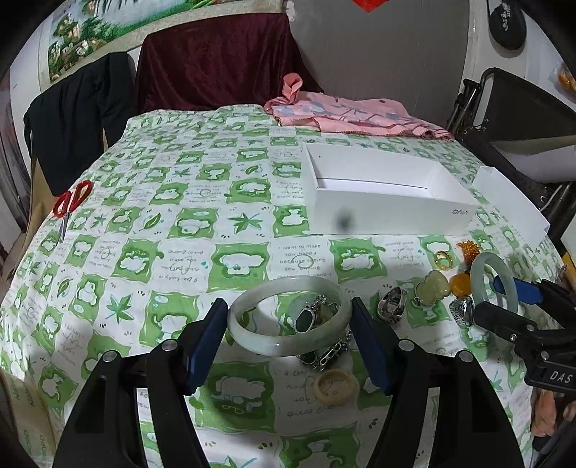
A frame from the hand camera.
Let me know the depth of the surface at (184,225). No need to be exact.
189 millimeters
Does the surface at (278,324) or the surface at (254,169) sit farther from the camera?
the surface at (254,169)
Range to the surface at (157,167)? No need to be exact.
268 millimeters
Is the surface at (366,404) or the surface at (427,280) the nearer one?
the surface at (366,404)
How far into the scene is the surface at (377,149), counting from the camera? No need to be exact.
340 millimeters
How far is the surface at (377,149) away from the surface at (366,404)? No need to be exact.
371 millimeters
